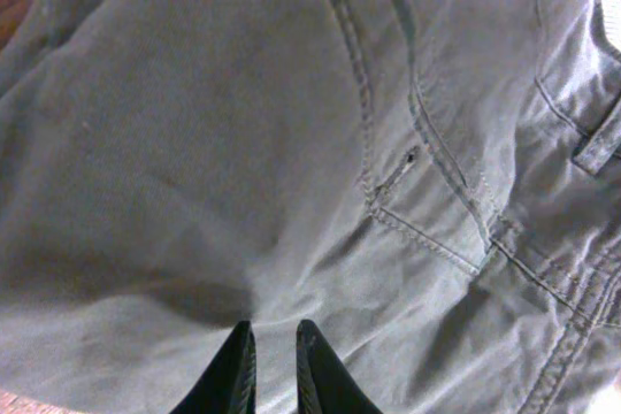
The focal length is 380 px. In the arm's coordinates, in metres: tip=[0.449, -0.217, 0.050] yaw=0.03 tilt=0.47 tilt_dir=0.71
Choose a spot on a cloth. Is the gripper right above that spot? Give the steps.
Cloth: at (257, 173)
Where the gripper would land: (251, 304)
Offset right in the picture ≈ 0.002 m
Offset up in the picture ≈ 0.041 m
Picture right, in the arm's axes = (cos(yaw), sin(yaw)) = (cos(0.03), sin(0.03)) = (1.000, 0.030)
Picture up, in the arm's axes = (-sin(yaw), cos(yaw)) = (-0.030, 1.000)
Move = offset right * picture right + offset up * picture up = 0.002 * (1.000, 0.030) + 0.041 * (-0.030, 1.000) = (0.001, 0.041) m
Goal = tip + move = (0.449, -0.217) + (0.001, 0.041) = (0.450, -0.176) m
Length of the move = sqrt(0.001^2 + 0.041^2) = 0.041 m
Lined up (within 0.02 m)? 0.041 >= 0.02, so no
